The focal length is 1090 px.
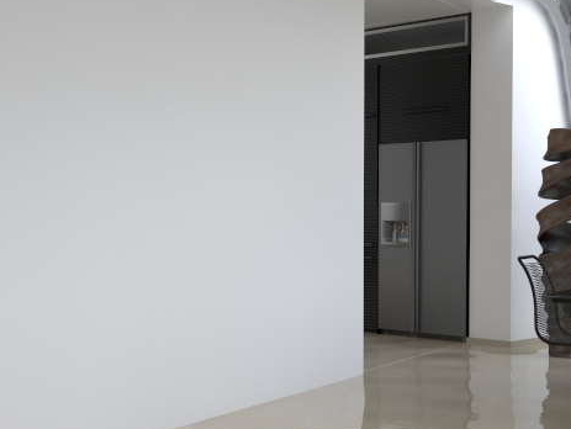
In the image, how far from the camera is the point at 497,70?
9.51 m

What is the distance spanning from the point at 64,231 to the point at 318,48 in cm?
276

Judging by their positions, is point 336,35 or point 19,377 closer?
point 19,377

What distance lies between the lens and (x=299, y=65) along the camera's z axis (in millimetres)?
7038

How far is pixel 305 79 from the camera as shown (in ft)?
23.3

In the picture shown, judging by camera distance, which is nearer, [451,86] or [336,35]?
[336,35]

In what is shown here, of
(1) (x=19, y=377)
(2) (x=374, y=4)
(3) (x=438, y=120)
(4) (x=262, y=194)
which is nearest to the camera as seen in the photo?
(1) (x=19, y=377)

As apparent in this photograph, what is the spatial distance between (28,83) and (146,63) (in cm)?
89

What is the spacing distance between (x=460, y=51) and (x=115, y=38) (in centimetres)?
498

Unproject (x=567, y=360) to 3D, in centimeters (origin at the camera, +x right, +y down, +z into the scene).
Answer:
(221, 115, 863)

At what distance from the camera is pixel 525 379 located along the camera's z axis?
767cm

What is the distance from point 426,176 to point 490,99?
36.8 inches

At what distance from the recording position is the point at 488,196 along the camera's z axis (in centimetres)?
957

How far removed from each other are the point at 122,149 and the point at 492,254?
4.88 m

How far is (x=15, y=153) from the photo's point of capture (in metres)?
4.82

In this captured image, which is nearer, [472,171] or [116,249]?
[116,249]

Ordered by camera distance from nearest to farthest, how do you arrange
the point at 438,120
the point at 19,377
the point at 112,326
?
1. the point at 19,377
2. the point at 112,326
3. the point at 438,120

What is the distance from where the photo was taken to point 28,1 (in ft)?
16.1

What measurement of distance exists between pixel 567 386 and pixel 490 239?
7.87ft

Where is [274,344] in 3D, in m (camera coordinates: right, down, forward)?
(-0.07, 0.81, 6.77)

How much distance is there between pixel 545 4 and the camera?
31.6 ft

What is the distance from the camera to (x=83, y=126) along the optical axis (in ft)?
17.1

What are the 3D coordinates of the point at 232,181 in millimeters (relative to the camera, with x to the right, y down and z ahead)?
(-310, -189, 6361)
